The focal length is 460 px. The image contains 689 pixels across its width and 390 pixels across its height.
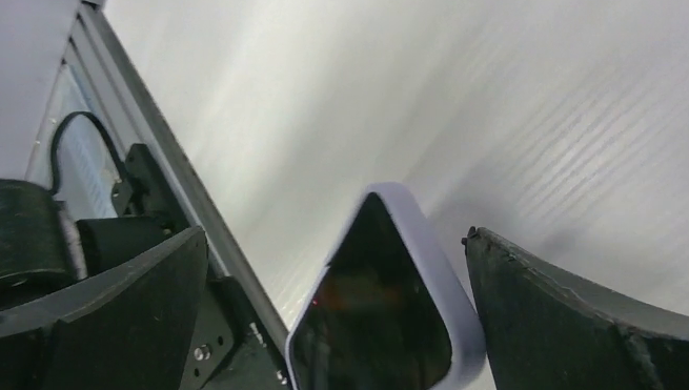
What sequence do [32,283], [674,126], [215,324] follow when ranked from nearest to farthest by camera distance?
[674,126] < [32,283] < [215,324]

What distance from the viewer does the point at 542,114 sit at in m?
0.183

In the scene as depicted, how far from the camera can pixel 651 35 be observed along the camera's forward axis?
6.28 inches

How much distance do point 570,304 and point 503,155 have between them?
0.385ft

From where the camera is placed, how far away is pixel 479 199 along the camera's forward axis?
199 mm

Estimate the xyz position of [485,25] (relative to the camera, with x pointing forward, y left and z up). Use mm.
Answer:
(197, -62, 74)

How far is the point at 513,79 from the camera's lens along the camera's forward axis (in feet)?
0.623

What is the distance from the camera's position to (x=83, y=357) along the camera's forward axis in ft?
0.257

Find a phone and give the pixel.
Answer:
[370, 337]

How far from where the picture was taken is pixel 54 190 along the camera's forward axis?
50.2cm

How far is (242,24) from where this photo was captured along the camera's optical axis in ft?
0.995

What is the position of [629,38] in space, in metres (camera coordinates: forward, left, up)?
(0.163, -0.103, 0.057)

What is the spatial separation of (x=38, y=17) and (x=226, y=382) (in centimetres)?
42.6

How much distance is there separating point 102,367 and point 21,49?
53.1cm

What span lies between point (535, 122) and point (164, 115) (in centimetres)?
29.1

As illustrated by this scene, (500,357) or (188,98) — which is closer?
(500,357)

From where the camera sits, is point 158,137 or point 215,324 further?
point 158,137

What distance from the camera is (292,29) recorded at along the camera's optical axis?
0.893 feet
